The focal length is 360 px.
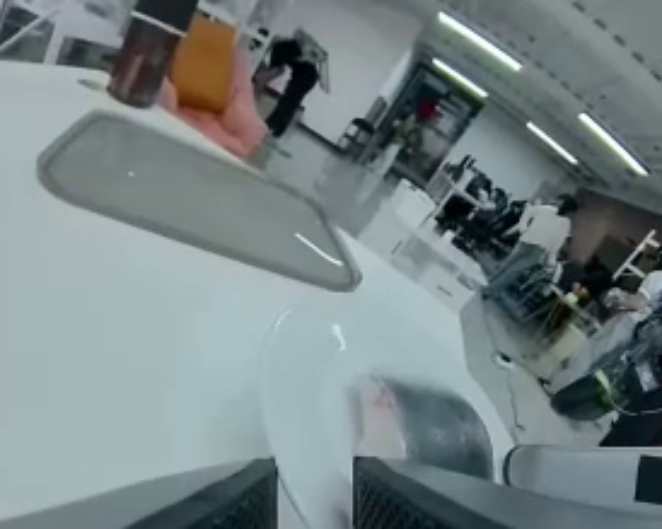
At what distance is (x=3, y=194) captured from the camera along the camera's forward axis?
224 mm

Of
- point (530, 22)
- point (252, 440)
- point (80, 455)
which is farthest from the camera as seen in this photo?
point (530, 22)

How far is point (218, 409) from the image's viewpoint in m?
0.201

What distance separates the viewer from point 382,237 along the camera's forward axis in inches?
106.70

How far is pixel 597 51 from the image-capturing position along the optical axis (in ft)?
9.042

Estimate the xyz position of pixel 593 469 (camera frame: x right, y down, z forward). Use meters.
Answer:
(0.107, 0.082, 0.119)

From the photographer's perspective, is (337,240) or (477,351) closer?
(337,240)

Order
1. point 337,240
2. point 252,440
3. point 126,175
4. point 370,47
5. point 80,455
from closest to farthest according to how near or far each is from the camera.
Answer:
1. point 80,455
2. point 252,440
3. point 126,175
4. point 337,240
5. point 370,47

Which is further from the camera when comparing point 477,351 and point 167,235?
point 477,351

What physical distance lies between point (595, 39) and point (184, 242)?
13.497ft

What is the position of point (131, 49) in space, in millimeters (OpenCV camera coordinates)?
(-299, -332, 470)

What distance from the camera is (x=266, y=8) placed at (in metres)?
2.803

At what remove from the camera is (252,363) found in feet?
0.810

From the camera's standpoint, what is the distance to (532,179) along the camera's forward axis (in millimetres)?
4870

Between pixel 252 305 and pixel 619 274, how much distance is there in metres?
5.359

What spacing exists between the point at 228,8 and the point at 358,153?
319.8 centimetres

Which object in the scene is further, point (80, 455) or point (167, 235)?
point (167, 235)

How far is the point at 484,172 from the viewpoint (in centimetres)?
502.8

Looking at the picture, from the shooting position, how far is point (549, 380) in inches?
117.40

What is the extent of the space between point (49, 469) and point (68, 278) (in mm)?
129

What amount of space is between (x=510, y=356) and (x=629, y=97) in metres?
3.169

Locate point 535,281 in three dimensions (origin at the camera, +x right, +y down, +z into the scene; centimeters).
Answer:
(235.0, 18.3, 392.4)

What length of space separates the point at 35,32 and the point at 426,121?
4.582 m
